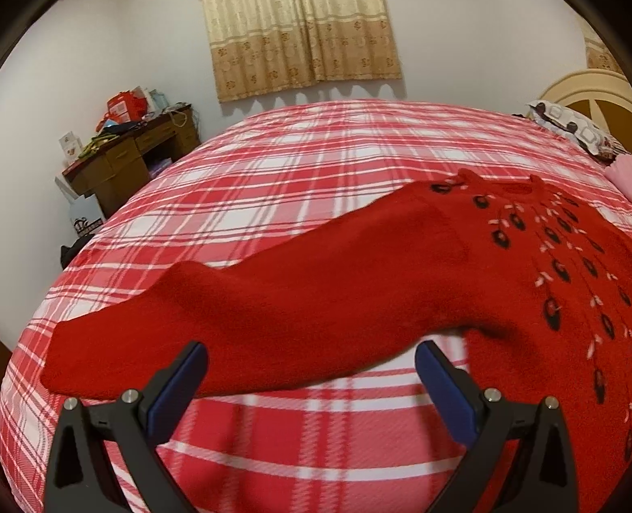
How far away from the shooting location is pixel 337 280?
18.7 centimetres

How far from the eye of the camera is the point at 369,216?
246 millimetres

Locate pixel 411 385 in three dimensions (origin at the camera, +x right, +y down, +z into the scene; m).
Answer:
(0.056, 0.073, 0.122)

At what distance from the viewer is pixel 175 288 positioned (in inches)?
7.39

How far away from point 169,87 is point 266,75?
102.6 cm

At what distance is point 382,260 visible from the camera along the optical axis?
0.639 feet

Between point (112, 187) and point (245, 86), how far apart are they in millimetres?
1317

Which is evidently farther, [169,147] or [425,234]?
[169,147]

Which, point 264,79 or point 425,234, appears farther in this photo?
point 264,79

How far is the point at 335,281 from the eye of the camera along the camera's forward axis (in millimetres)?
188

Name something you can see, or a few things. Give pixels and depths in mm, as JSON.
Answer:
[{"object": "bed", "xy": [277, 165], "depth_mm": 405}, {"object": "red knitted sweater", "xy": [520, 278], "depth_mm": 152}]

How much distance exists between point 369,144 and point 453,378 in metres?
0.44

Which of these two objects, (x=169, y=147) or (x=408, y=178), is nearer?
(x=408, y=178)

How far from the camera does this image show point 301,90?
5.665 feet

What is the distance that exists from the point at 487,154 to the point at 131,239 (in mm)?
639

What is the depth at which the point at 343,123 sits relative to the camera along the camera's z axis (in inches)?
23.74

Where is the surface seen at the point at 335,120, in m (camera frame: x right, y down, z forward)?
(0.059, -0.395, 0.642)

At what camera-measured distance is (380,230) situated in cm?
22.3
